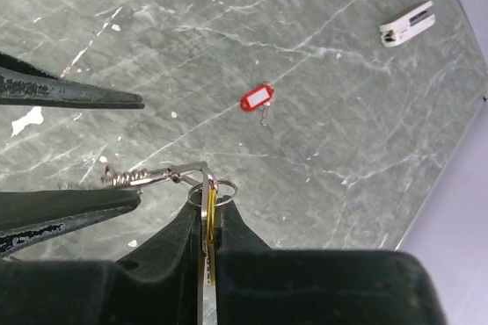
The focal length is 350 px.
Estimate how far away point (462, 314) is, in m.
0.55
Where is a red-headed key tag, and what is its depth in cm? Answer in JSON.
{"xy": [262, 94], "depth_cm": 45.3}
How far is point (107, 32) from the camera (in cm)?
36.3
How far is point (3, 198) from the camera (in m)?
0.12
